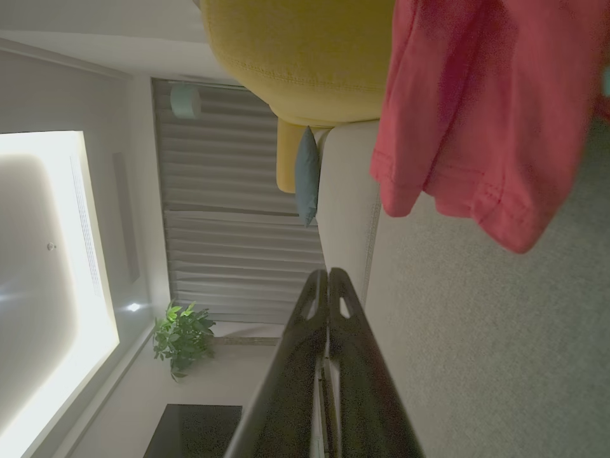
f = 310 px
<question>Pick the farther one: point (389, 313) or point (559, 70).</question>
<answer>Point (389, 313).</answer>
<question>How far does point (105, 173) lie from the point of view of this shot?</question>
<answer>3.319 metres.</answer>
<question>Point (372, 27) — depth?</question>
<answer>0.481 metres.</answer>
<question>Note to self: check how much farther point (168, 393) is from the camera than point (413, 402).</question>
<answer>2.880 metres.</answer>
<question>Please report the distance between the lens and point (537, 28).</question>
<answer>0.081 metres.</answer>
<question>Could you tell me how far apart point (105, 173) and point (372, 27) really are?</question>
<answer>3.549 metres.</answer>
